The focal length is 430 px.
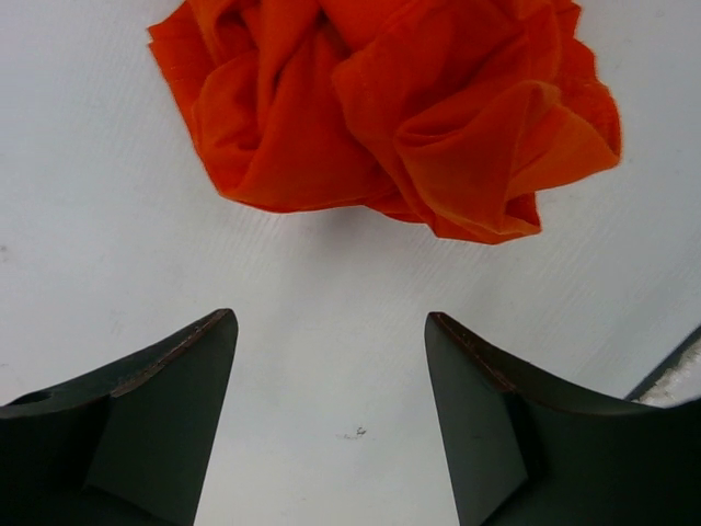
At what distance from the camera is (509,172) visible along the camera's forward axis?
5.16 inches

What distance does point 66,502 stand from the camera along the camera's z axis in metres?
0.064

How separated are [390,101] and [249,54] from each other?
68 mm

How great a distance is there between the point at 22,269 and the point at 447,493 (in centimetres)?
34.9

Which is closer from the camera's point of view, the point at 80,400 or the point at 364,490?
the point at 80,400

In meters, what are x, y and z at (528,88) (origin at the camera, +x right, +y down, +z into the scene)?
(0.052, -0.051, 0.120)

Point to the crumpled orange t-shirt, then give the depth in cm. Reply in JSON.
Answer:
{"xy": [383, 110], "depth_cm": 17.5}

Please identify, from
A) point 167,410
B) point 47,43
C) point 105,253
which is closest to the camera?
point 167,410

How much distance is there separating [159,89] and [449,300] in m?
0.211

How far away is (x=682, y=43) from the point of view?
0.696ft

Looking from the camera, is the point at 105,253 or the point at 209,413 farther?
the point at 105,253

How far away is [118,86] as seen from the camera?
0.238 metres

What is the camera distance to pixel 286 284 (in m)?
0.275

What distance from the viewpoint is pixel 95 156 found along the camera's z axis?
0.831 feet

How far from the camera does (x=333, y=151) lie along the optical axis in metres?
0.193

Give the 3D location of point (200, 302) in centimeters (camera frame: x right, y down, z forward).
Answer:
(-9.6, 2.2, 28.5)

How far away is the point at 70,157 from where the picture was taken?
0.835 ft

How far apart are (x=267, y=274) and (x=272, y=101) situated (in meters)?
0.122
